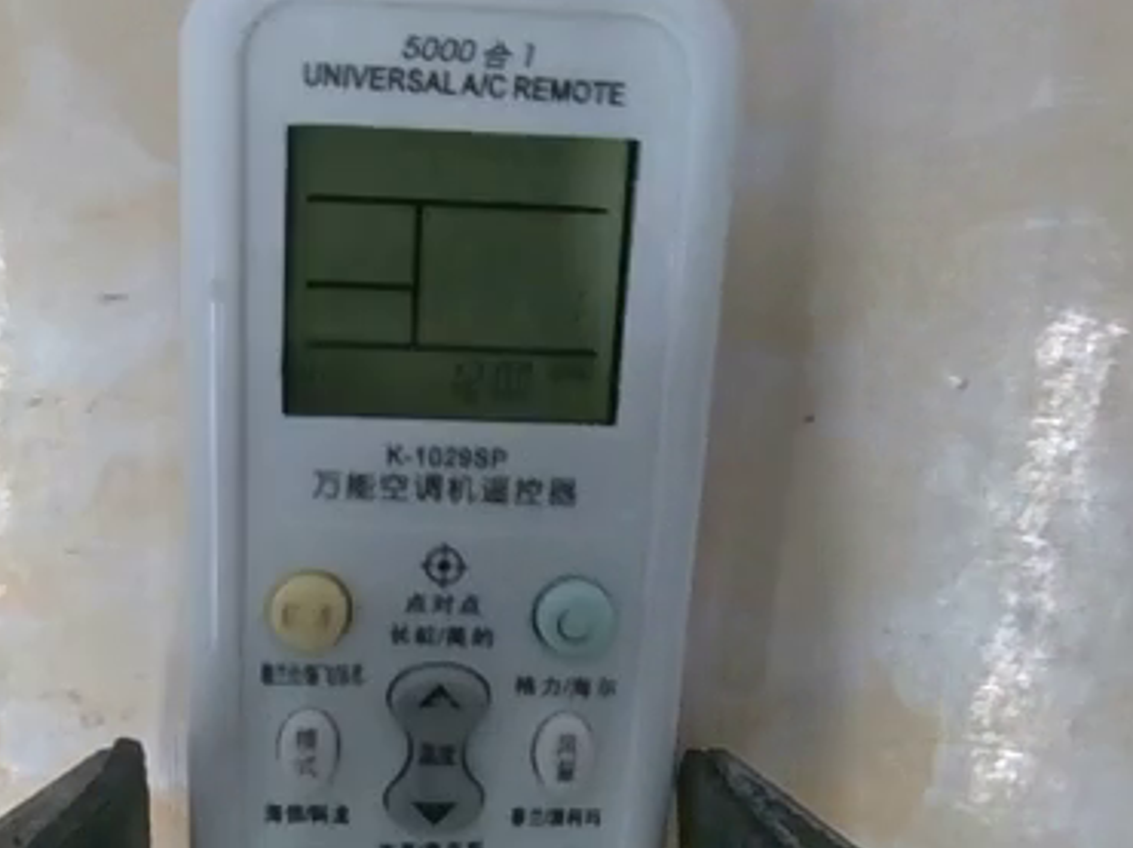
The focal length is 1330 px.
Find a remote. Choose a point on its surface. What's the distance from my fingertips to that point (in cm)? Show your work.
Where the fingertips would meet: at (412, 777), depth ≈ 14.9 cm
Remote: at (460, 102), depth ≈ 11.4 cm
Ahead = object depth - fingertip depth = 11.4 - 14.9 = -3.5 cm
Right of the fingertips ≈ 0.5 cm
Down from the fingertips ≈ -6.3 cm
Distance = √(ahead² + right² + down²) = √((-3.5)² + 0.5² + (-6.3)²) = 7.2 cm
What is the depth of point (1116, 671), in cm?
14.0
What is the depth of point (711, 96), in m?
0.12
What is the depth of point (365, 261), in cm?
11.6
